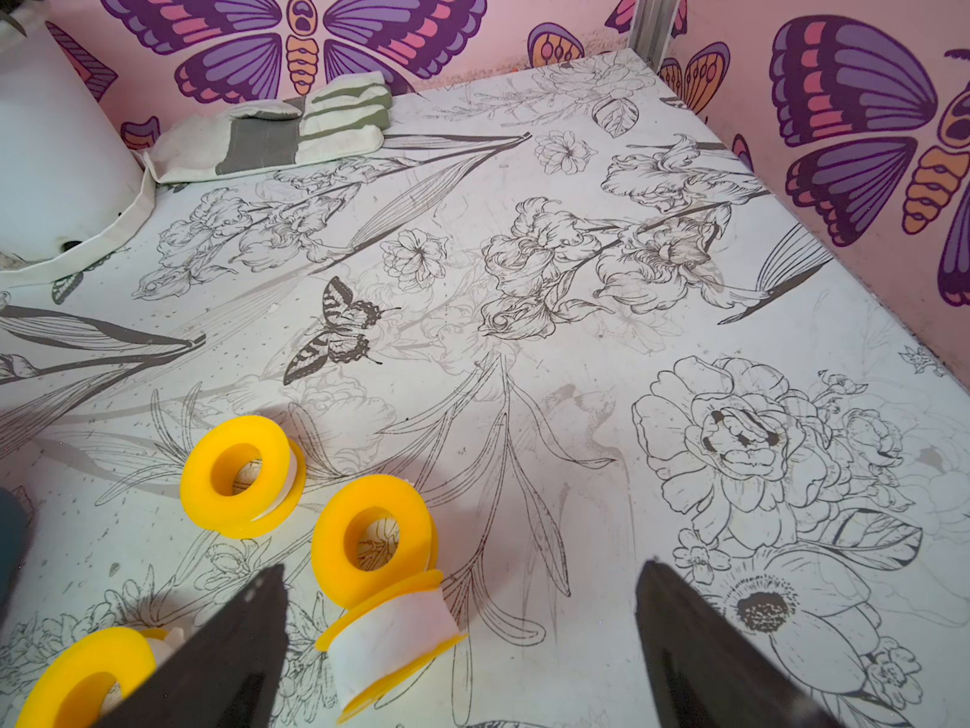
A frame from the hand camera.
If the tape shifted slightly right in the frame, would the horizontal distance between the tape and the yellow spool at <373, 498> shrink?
Yes
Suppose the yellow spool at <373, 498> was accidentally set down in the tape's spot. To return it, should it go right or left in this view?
Right
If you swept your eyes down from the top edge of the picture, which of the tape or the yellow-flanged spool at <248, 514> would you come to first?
The yellow-flanged spool
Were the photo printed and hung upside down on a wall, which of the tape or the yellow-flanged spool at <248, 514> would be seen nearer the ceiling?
The tape
